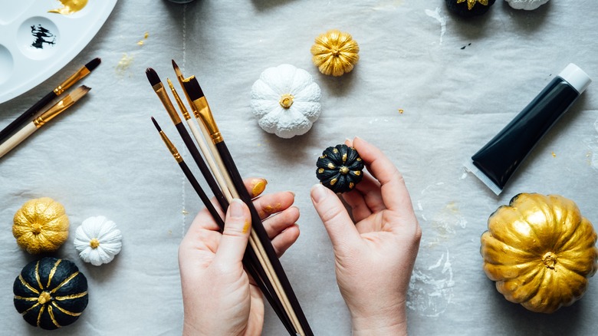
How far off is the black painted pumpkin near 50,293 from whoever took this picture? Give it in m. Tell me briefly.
About 0.756 m.
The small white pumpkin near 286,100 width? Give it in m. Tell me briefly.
Just about 0.072 m.
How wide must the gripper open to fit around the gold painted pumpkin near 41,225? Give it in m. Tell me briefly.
roughly 0.058 m
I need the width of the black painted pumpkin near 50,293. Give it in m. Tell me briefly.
Something like 0.071 m.
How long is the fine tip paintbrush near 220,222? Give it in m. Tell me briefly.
Looks like 0.241 m.
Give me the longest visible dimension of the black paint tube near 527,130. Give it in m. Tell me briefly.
About 0.150 m.
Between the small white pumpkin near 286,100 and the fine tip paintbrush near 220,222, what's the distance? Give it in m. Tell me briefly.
0.135 m
